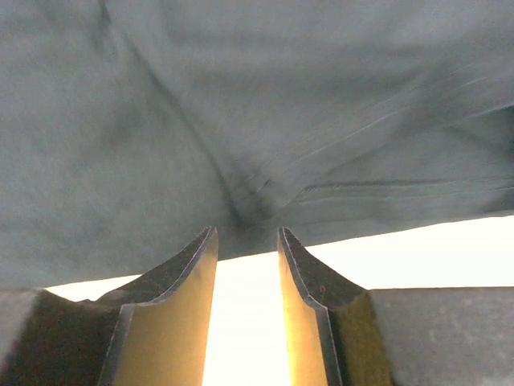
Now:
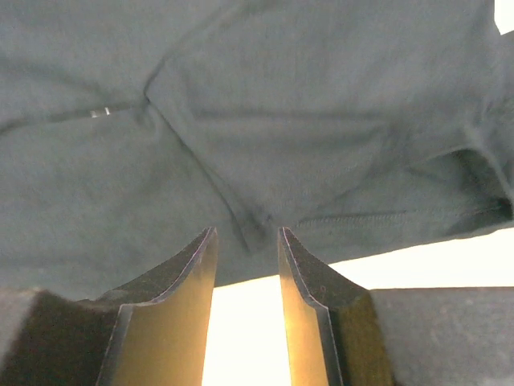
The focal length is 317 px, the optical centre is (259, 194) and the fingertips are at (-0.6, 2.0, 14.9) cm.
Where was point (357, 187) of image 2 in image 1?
[381, 148]
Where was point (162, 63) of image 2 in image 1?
out of view
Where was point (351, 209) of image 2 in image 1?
[370, 175]
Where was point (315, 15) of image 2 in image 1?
out of view
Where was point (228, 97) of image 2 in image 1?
[218, 15]
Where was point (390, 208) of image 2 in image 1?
[418, 176]
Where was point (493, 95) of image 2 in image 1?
out of view
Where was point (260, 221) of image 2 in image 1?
[256, 186]
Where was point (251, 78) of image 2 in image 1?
out of view
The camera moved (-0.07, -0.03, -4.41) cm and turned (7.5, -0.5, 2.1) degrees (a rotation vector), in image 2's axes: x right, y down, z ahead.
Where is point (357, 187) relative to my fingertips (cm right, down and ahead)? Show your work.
In image 1: (381, 148)
Lens distortion: small
Corrected for the turn = (381, 148) rotated by (-7.5, 0.5, -2.1) degrees = (382, 185)
Disparity in x = 382 - 357 = 25 px
Pixels from centre = 382 - 259 = 123 px
Depth = (focal length * move right - pixels from centre * move ahead) / disparity = (317 * (-0.07) - 123 * (-4.41)) / 25 = (-22.19 - (-542.43)) / 25 = 520.24 / 25 = 20.8 cm
Right of the camera = (x - centre x) * depth / focal length = (357 - 259) * 20.8 / 317 = 6.4 cm
Down from the camera = (y - centre y) * depth / focal length = (187 - 194) * 20.8 / 317 = -0.5 cm
From the fingertips = (right, down, depth) - fingertips = (6.4, -0.5, 20.8) - (-0.6, 2.0, 14.9) = (7.0, -2.5, 5.9) cm
Would closing now pinch that exact spot? no
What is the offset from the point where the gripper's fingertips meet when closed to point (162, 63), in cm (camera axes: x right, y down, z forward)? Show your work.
In image 1: out of view, so can't triangulate
Depth by eye ≈ 18.7 cm
Right of the camera = (x - centre x) * depth / focal length = (162 - 259) * 18.7 / 317 = -5.7 cm
Down from the camera = (y - centre y) * depth / focal length = (63 - 194) * 18.7 / 317 = -7.7 cm
From the fingertips = (right, down, depth) - fingertips = (-5.7, -7.7, 18.7) - (-0.6, 2.0, 14.9) = (-5.1, -9.7, 3.8) cm
Would closing now pinch that exact spot? no
